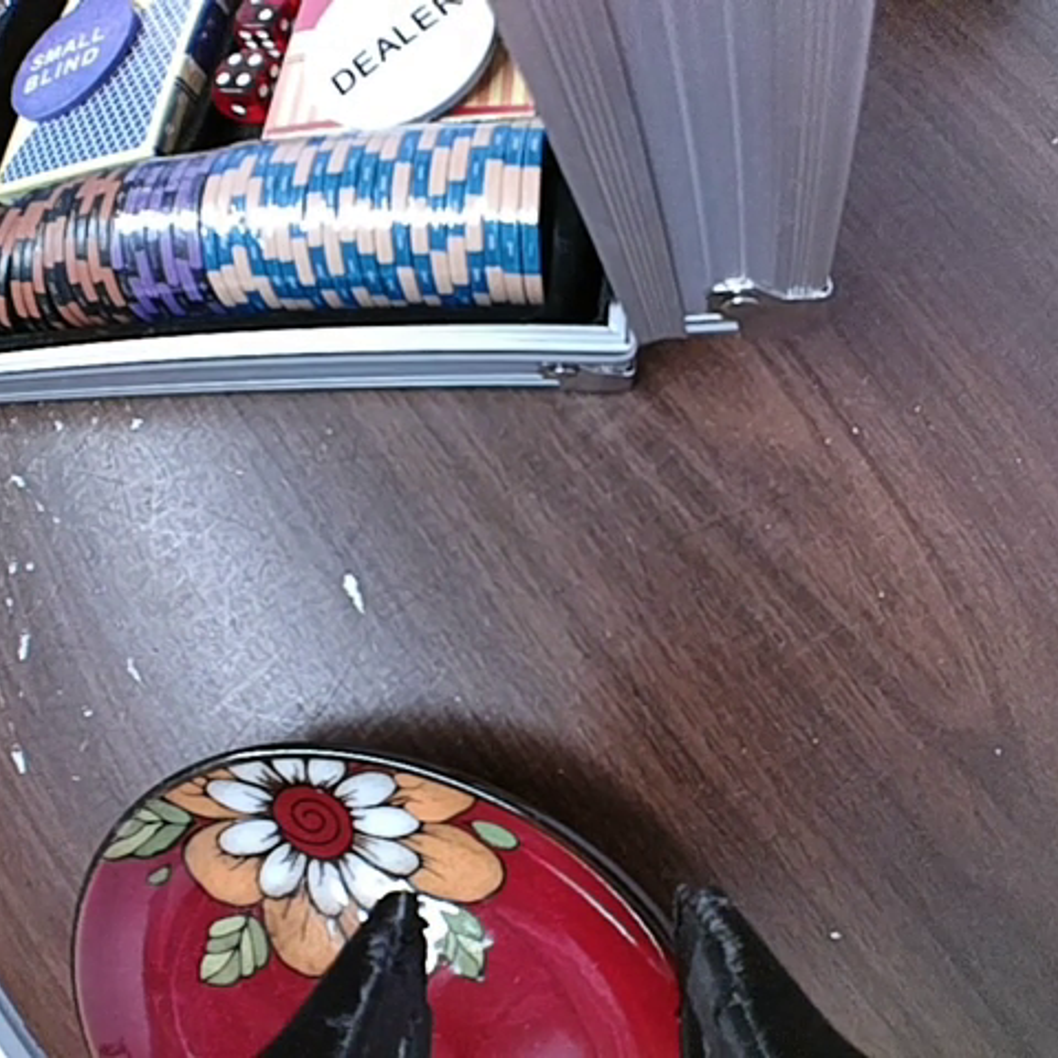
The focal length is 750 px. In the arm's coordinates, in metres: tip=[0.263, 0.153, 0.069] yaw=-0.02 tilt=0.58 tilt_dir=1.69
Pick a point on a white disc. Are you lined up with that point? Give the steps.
White disc: pixel (389, 60)
Going straight down, the gripper lands at: (571, 846)
Offset right in the picture ≈ -0.034 m
Offset up in the picture ≈ 0.162 m
Picture right, in the arm's axes = (cos(yaw), sin(yaw)) = (cos(-0.02), sin(-0.02)) = (1.000, -0.020)
Picture up, in the arm's axes = (-sin(yaw), cos(yaw)) = (0.020, 1.000)
Move = offset right · picture right + offset up · picture up = -0.034 · (1.000, -0.020) + 0.162 · (0.020, 1.000) = (-0.031, 0.163) m
Goal = tip + move = (0.263, 0.153) + (-0.031, 0.163) = (0.232, 0.316) m
Length of the move = √((-0.031)² + 0.163²) = 0.166 m
Lined up (within 0.02 m)? 0.166 ≥ 0.02, so no
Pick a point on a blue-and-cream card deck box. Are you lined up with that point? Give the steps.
Blue-and-cream card deck box: pixel (135, 120)
Going straight down, the gripper lands at: (571, 846)
Offset right in the picture ≈ -0.110 m
Offset up in the picture ≈ 0.173 m
Picture right, in the arm's axes = (cos(yaw), sin(yaw)) = (cos(-0.02), sin(-0.02)) = (1.000, -0.020)
Picture up, in the arm's axes = (-sin(yaw), cos(yaw)) = (0.020, 1.000)
Move = offset right · picture right + offset up · picture up = -0.110 · (1.000, -0.020) + 0.173 · (0.020, 1.000) = (-0.107, 0.175) m
Goal = tip + move = (0.263, 0.153) + (-0.107, 0.175) = (0.156, 0.328) m
Length of the move = √((-0.107)² + 0.175²) = 0.205 m
Lined up (within 0.02 m)? 0.205 ≥ 0.02, so no
